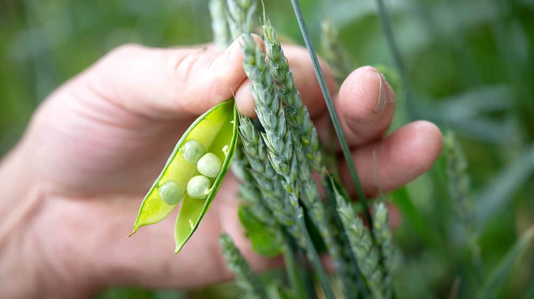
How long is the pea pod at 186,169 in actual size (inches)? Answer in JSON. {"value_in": 2.2}
